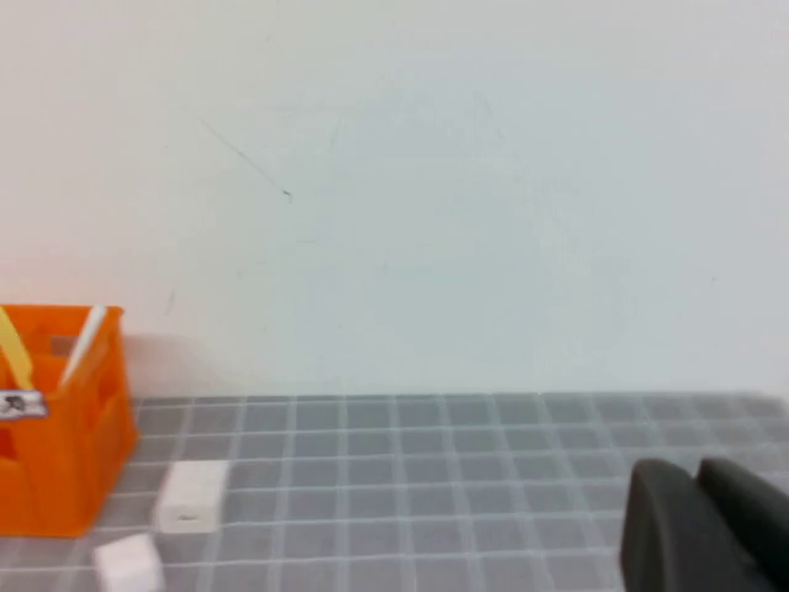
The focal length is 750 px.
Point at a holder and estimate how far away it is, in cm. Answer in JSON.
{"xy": [62, 421], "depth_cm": 49.7}
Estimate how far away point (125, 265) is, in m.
0.652
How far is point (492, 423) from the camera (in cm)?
68.1
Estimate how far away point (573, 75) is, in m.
0.601
